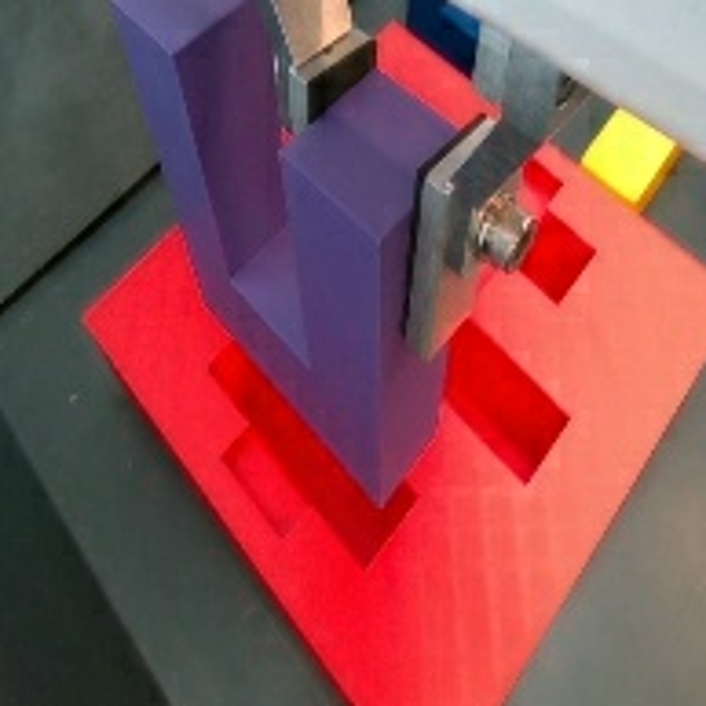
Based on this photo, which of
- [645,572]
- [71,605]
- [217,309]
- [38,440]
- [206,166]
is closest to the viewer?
[206,166]

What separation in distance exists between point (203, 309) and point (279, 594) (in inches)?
4.47

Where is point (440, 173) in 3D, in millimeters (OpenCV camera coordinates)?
(17, -26, 113)

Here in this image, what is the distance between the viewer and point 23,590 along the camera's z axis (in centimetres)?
23.5

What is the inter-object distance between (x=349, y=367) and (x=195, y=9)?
0.270 feet

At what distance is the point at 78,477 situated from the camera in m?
0.31

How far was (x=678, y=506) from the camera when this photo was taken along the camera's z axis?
0.960 ft

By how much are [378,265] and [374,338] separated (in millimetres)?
20

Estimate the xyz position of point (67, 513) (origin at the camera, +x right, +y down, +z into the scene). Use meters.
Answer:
(-0.152, 0.064, 0.299)

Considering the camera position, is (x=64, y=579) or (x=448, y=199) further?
(x=64, y=579)

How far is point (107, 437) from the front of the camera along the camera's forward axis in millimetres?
315

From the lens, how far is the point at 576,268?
0.31 m

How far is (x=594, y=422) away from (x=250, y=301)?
158 mm

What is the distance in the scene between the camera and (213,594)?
0.28m

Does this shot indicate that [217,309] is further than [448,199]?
Yes

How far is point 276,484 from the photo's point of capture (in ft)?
0.84

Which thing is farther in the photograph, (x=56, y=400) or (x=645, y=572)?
(x=56, y=400)

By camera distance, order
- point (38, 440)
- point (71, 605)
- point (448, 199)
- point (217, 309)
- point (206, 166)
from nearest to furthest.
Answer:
point (448, 199)
point (206, 166)
point (217, 309)
point (71, 605)
point (38, 440)

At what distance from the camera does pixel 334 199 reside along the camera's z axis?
0.12 metres

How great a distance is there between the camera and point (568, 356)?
0.879ft

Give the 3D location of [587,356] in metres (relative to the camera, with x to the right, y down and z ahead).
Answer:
(0.109, 0.001, 0.268)

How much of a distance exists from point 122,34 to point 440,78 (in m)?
0.22

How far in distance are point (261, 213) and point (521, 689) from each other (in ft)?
0.65
